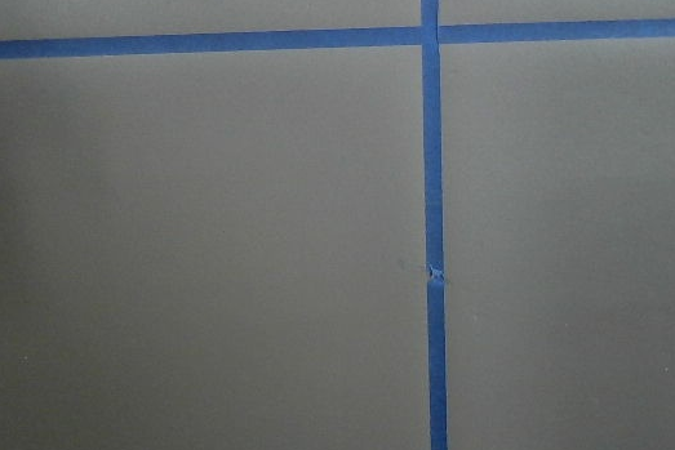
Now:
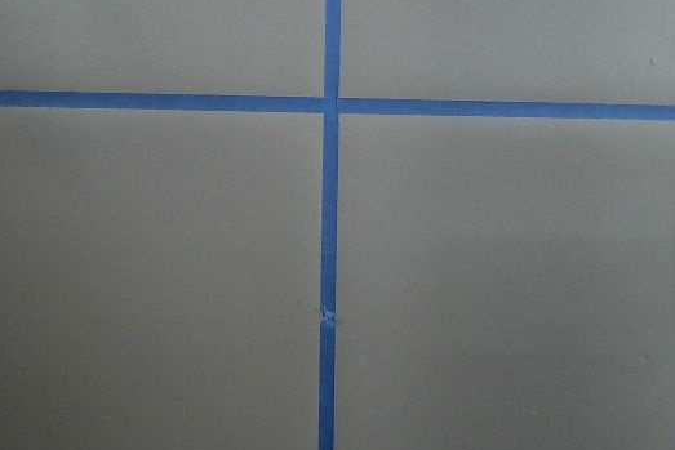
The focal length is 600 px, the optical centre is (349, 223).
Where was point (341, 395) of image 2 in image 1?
[453, 360]
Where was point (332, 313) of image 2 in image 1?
[440, 271]
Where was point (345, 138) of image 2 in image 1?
[447, 73]
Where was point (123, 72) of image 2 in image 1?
[191, 10]
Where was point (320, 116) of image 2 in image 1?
[419, 48]
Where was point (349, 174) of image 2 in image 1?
[453, 114]
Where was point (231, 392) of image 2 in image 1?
[333, 362]
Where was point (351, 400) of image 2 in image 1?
[464, 365]
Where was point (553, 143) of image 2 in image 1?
out of view
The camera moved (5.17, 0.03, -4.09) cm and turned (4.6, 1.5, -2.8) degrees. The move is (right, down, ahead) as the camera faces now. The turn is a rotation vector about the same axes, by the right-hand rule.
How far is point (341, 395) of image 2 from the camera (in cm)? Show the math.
Same point in image 1: (453, 360)
Lens distortion: small
Corrected for the turn = (453, 360) rotated by (-4.6, -1.5, 2.8) degrees = (431, 416)
Parallax in x = 431 − 341 = 90 px
Pixels from centre = 431 − 349 = 82 px
Depth = (focal length × move right − pixels from centre × move ahead) / parallax = (600 × 5.17 − 82 × (-4.09)) / 90 = (3102 − (-335.38)) / 90 = 3437.38 / 90 = 38.2 cm
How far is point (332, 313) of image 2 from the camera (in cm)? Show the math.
Same point in image 1: (440, 271)
Lens distortion: small
Corrected for the turn = (440, 271) rotated by (-4.6, -1.5, 2.8) degrees = (421, 324)
Parallax in x = 421 − 332 = 89 px
Pixels from centre = 421 − 349 = 72 px
Depth = (focal length × move right − pixels from centre × move ahead) / parallax = (600 × 5.17 − 72 × (-4.09)) / 89 = (3102 − (-294.48)) / 89 = 3396.48 / 89 = 38.2 cm
